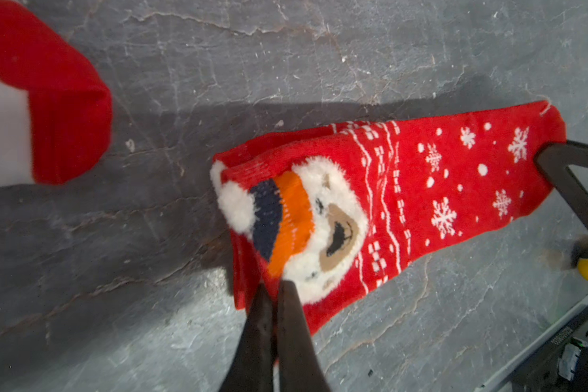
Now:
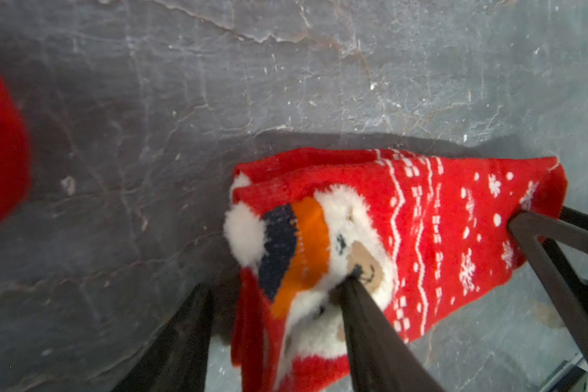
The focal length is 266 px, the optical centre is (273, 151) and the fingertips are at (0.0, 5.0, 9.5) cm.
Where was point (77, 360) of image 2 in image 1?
[147, 268]
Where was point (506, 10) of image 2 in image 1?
out of view
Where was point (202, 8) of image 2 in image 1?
[206, 16]
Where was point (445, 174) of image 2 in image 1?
[401, 134]
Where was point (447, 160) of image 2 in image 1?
[402, 122]
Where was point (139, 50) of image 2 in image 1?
[167, 49]
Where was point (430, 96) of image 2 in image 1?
[396, 62]
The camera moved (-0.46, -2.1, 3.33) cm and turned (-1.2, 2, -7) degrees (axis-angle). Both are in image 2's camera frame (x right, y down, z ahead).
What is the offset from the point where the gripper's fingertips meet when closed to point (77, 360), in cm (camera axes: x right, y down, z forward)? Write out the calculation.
In image 1: (147, 268)
Lens distortion: small
With the camera's turn undone = (147, 268) rotated by (1.2, -2, 7) degrees = (123, 247)
Shift in y = 247 - 360 = -113 px
Pixels from centre = 247 - 151 = 96 px
Depth = (focal length * move down - pixels from centre * move ahead) / shift = (266 * (-2.1) - 96 * 3.33) / (-113) = (-558.6 - 319.68) / (-113) = -878.28 / (-113) = 7.8 cm
Right of the camera ~ -5.8 cm
Down from the camera ~ 5.8 cm
From the fingertips = (right, down, depth) - fingertips = (-5.8, 5.8, 7.8) - (0.0, 5.0, 9.5) = (-5.8, 0.8, -1.7) cm
Is that point where the fingertips would close? no
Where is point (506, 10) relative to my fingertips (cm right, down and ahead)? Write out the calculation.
In image 1: out of view, so can't triangulate
Depth ~ 18.0 cm
Right of the camera ~ 15.8 cm
Down from the camera ~ -8.9 cm
From the fingertips = (right, down, depth) - fingertips = (15.8, -8.9, 18.0) - (0.0, 5.0, 9.5) = (15.8, -13.9, 8.5) cm
Is that point where the fingertips would close? no
